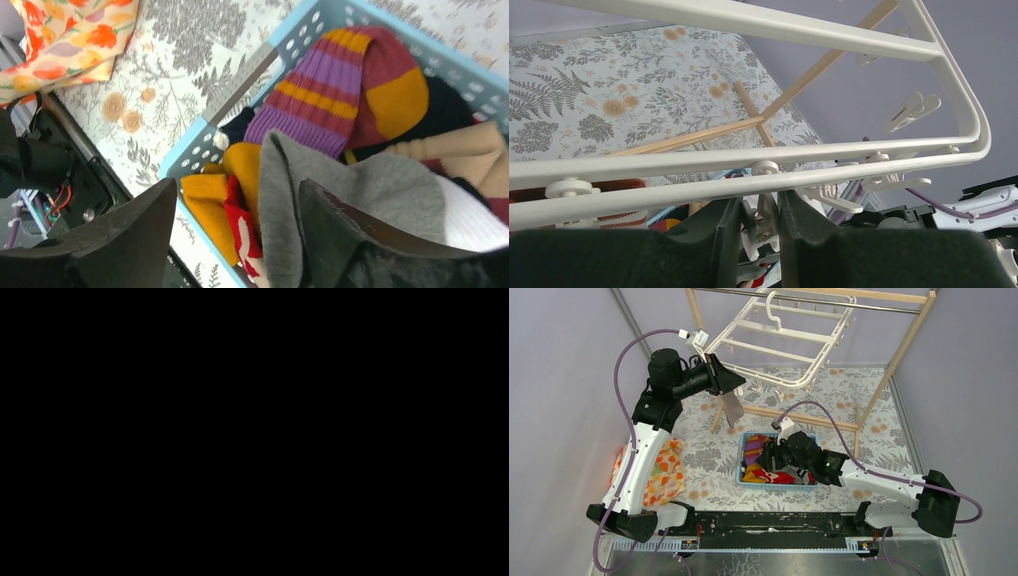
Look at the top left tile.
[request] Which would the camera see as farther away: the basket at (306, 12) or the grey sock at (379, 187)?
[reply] basket
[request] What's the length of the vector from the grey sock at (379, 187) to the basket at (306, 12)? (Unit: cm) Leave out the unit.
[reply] 14.5
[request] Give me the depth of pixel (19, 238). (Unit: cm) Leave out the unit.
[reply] 41.5
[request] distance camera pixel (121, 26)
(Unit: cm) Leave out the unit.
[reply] 40.1
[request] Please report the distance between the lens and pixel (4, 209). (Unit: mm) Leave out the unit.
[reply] 437
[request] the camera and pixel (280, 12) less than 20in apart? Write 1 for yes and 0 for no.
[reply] 1
